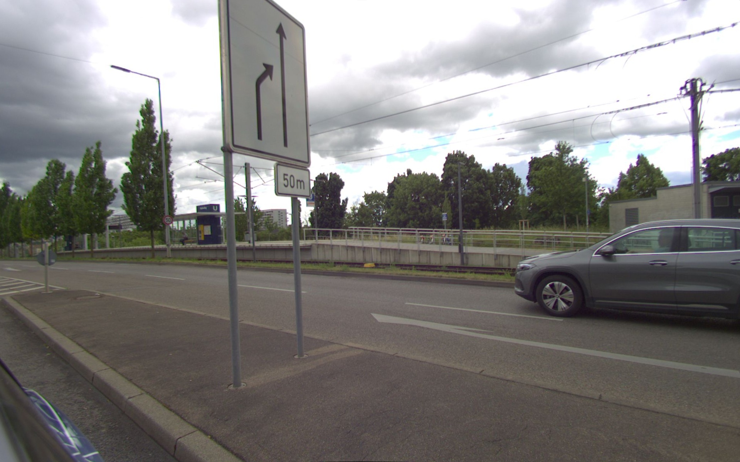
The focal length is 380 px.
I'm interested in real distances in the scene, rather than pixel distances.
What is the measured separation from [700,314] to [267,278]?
1192cm

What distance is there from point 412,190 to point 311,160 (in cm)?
4031

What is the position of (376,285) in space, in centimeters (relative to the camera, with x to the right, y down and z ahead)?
(37, 157, 1124)

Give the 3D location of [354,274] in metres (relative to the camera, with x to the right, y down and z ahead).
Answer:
(-0.33, 1.51, 13.21)

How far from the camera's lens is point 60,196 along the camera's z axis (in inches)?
1401

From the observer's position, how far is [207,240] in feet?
114

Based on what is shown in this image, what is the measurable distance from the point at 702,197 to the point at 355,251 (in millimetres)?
17591

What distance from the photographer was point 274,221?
5179 centimetres

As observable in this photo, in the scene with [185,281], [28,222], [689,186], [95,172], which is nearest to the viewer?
[185,281]

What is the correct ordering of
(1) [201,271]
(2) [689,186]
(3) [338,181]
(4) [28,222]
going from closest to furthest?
1. (1) [201,271]
2. (2) [689,186]
3. (4) [28,222]
4. (3) [338,181]

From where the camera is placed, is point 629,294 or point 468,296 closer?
point 629,294

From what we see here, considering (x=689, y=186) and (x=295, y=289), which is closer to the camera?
(x=295, y=289)

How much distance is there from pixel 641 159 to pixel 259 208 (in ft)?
152

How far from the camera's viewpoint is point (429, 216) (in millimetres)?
42947

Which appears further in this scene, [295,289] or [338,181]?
[338,181]

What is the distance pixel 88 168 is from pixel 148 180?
11674 mm

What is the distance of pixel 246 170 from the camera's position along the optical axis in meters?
31.2

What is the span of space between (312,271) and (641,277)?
10.5 m

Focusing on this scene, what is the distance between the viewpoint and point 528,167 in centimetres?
4486

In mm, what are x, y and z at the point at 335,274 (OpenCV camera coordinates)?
(-1045, 1550, 13770)

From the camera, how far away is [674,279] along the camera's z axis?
5.62 m

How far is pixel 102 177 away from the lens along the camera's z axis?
33054 millimetres

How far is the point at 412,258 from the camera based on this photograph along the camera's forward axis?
19.7 meters
